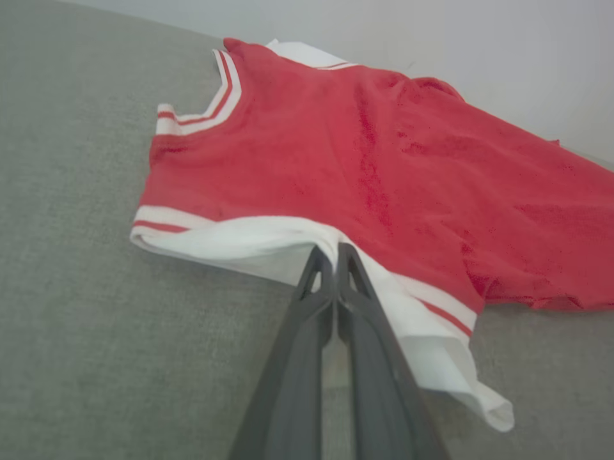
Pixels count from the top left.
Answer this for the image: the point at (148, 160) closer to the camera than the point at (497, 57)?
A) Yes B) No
A

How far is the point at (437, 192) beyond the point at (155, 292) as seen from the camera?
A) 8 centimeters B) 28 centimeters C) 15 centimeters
A

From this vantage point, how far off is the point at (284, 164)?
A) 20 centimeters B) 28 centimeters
A

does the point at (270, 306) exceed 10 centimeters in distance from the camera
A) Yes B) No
A

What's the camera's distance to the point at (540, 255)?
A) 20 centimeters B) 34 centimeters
A

